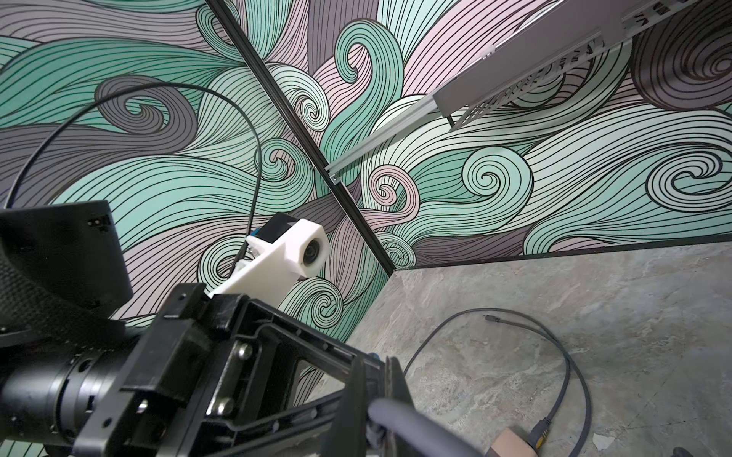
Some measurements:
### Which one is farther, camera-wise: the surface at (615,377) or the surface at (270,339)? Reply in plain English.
Farther: the surface at (615,377)

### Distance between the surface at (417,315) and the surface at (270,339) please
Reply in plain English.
Approximately 0.553 m.

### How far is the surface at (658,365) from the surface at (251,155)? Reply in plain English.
Around 0.840 m, point to point.

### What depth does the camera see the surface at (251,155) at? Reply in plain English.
Roughly 0.687 m.

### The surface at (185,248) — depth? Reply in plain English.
Its depth is about 0.558 m.

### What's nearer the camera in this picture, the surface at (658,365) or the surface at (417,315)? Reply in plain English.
That's the surface at (658,365).

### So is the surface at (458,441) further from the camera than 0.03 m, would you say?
yes

